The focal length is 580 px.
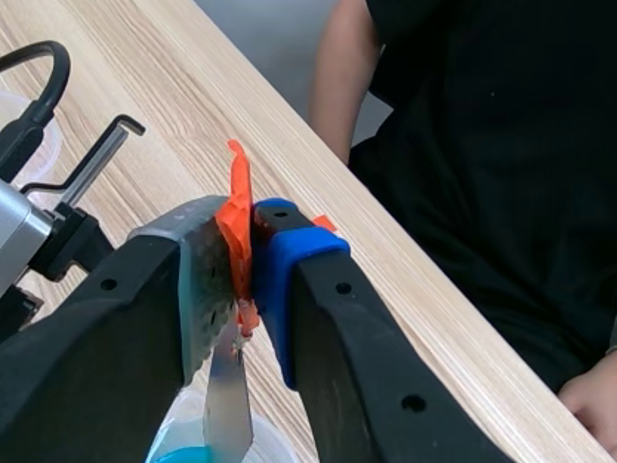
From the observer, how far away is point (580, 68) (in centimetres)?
59.8

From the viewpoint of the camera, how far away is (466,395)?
1.551 ft

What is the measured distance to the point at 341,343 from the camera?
78 millimetres

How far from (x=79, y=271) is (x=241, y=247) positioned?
0.345m

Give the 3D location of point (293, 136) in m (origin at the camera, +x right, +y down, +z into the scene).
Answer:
(-0.015, -0.096, 0.584)

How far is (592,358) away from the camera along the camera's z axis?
29.68 inches

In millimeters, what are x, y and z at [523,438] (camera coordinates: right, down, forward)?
(170, 164, 466)

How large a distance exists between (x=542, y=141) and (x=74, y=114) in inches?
19.10

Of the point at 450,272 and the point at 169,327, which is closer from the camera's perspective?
the point at 169,327

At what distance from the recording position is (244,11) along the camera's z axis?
3.023 ft

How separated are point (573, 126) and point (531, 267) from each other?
168 mm

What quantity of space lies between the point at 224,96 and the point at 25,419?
1.805 ft

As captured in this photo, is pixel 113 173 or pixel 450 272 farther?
pixel 450 272

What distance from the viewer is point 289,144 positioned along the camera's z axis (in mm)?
577

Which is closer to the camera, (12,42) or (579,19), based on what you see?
(12,42)

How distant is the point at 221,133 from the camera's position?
21.85 inches

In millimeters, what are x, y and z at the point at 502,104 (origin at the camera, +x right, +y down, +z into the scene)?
(218, -144, 649)

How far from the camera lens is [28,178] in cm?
45.1

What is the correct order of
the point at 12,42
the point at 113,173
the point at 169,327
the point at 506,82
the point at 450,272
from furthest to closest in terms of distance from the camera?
the point at 450,272 > the point at 506,82 > the point at 12,42 > the point at 113,173 > the point at 169,327

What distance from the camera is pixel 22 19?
0.558 metres

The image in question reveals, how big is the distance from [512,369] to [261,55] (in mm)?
694

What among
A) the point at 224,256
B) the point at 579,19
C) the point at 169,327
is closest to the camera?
the point at 169,327

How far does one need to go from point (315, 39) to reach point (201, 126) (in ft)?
1.585
